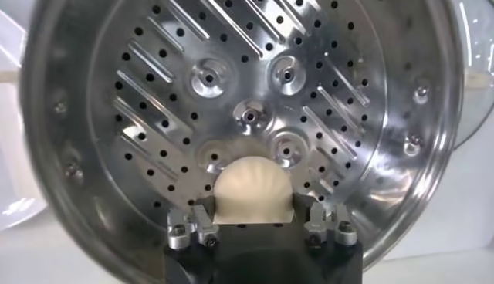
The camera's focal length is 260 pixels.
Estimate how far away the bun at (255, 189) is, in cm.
24.3
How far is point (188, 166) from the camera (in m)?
0.245
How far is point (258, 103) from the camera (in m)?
0.239
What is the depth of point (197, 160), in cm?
24.5
